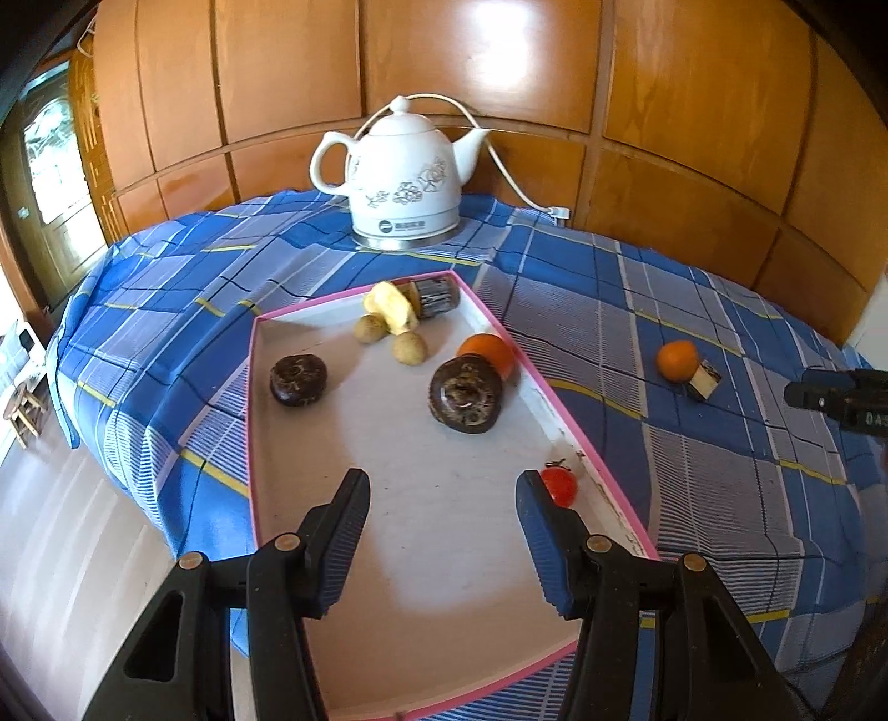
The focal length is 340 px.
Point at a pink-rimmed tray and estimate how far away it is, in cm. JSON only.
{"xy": [442, 617], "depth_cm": 14.6}
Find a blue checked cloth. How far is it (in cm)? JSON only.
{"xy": [726, 476], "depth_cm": 19.7}
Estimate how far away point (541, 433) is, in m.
0.221
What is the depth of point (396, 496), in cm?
19.2
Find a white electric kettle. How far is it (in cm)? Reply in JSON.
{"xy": [405, 173], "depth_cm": 33.6}
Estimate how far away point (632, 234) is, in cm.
47.3
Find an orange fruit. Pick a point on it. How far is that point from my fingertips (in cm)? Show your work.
Where the fingertips would meet: pixel (440, 475), depth ≈ 13.1 cm
Orange fruit: pixel (488, 346), depth ≈ 22.7 cm
Forward = object depth − fingertip depth = 22.7 − 13.1 = 9.6 cm
Right of the fingertips ≈ 3.3 cm
Down from the fingertips ≈ -6.1 cm
Straight-line distance = √(forward² + right² + down²) = √(9.6² + 3.3² + (-6.1)²) = 11.8 cm
